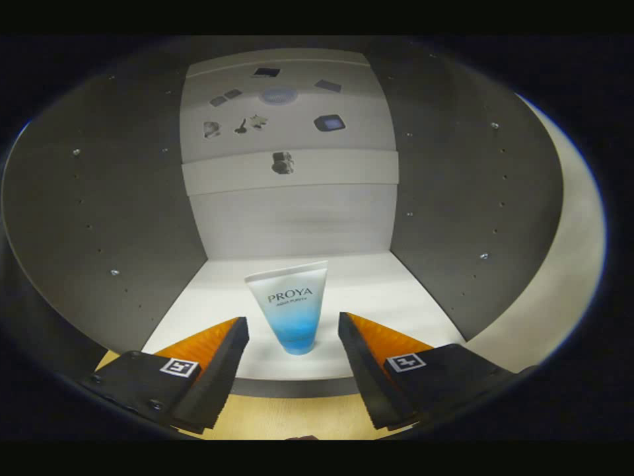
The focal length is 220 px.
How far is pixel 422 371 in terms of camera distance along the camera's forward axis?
0.07m

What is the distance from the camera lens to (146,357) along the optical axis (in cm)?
6.0

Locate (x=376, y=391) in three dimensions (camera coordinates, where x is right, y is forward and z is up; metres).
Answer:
(0.028, 0.065, -0.072)

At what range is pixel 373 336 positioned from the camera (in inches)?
4.49

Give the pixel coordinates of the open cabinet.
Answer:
[372,291]

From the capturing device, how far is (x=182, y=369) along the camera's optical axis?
0.06m

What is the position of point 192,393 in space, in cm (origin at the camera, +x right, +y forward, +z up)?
(-4.5, 5.1, -6.8)

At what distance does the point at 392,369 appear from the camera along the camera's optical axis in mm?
73

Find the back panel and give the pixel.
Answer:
(286,119)

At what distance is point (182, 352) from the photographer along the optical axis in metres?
0.08

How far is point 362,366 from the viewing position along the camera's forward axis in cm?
8.8

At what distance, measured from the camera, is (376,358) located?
8.9 centimetres

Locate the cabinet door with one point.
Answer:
[489,194]
